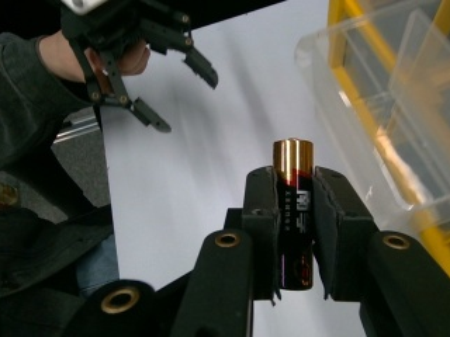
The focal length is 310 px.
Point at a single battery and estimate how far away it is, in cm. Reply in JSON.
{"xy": [293, 211], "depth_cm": 9.7}
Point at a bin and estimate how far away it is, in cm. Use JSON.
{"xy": [415, 106], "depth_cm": 24.6}
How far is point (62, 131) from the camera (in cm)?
118.5
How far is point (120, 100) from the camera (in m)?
0.267
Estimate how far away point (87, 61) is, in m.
0.270
